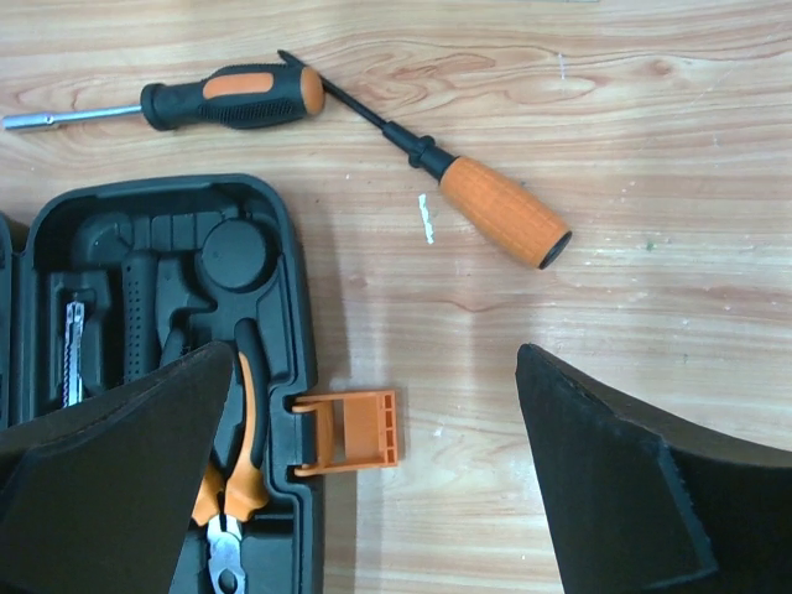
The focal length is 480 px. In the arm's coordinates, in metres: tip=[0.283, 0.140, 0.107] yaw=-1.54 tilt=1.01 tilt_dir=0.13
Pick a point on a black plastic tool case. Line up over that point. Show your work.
Black plastic tool case: at (207, 241)
Spot straight below the gripper: (409, 357)
Gap right in the picture ≈ -0.099 m
Gap up in the picture ≈ 0.057 m
Picture right, in the arm's axes = (cos(yaw), sin(yaw)) = (cos(-1.54), sin(-1.54)) = (0.031, -1.000)
Picture up, in the arm's axes = (-sin(yaw), cos(yaw)) = (1.000, 0.031)
Move = gap right · picture right + gap up · picture up = -0.099 · (0.031, -1.000) + 0.057 · (1.000, 0.031) = (0.054, 0.101) m
New position = tip + move = (0.283, 0.140) + (0.054, 0.101) = (0.337, 0.241) m
Distance to move = √(0.054² + 0.101²) = 0.115 m
Lined up before the move (within 0.02 m)? 0.115 ≥ 0.02, so no
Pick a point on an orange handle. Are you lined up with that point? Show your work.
Orange handle: at (207, 507)
Spot straight below the gripper: (409, 357)
Gap right in the picture ≈ -0.090 m
Gap up in the picture ≈ -0.069 m
Picture right, in the arm's axes = (cos(yaw), sin(yaw)) = (cos(-1.54), sin(-1.54)) = (0.031, -1.000)
Picture up, in the arm's axes = (-sin(yaw), cos(yaw)) = (1.000, 0.031)
Move = gap right · picture right + gap up · picture up = -0.090 · (0.031, -1.000) + (-0.069) · (1.000, 0.031) = (-0.072, 0.088) m
New position = tip + move = (0.283, 0.140) + (-0.072, 0.088) = (0.211, 0.228) m
Distance to move = √((-0.072)² + 0.088²) = 0.114 m
Lined up (within 0.02 m)? 0.114 ≥ 0.02, so no
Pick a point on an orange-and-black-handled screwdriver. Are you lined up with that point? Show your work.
Orange-and-black-handled screwdriver: at (507, 213)
Spot straight below the gripper: (409, 357)
Gap right in the picture ≈ 0.048 m
Gap up in the picture ≈ 0.063 m
Picture right, in the arm's axes = (cos(yaw), sin(yaw)) = (cos(-1.54), sin(-1.54)) = (0.031, -1.000)
Picture up, in the arm's axes = (-sin(yaw), cos(yaw)) = (1.000, 0.031)
Move = gap right · picture right + gap up · picture up = 0.048 · (0.031, -1.000) + 0.063 · (1.000, 0.031) = (0.064, -0.046) m
New position = tip + move = (0.283, 0.140) + (0.064, -0.046) = (0.347, 0.094) m
Distance to move = √(0.064² + (-0.046)²) = 0.079 m
Lined up (within 0.02 m)? 0.079 ≥ 0.02, so no
